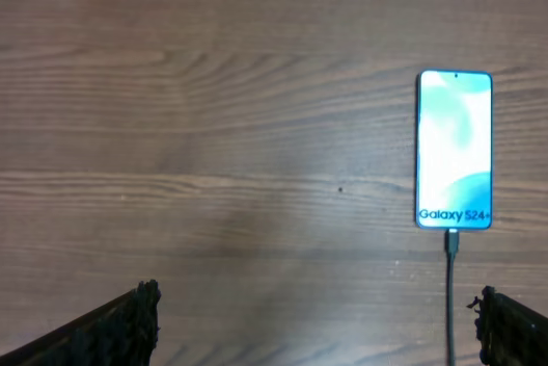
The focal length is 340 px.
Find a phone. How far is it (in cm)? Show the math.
Position in the image: (456, 103)
Edge pixels: (454, 228), (456, 71)
Size in pixels = √((456 − 454)² + (228 − 71)²) = 157 px
True size ≈ 15.5 cm
Distance from the camera = focal length × true size / size in pixels = 340 × 15.5 / 157 = 33.6 cm
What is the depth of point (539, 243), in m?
0.339
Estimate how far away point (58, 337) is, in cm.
6.5
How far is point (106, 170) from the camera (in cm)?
32.2
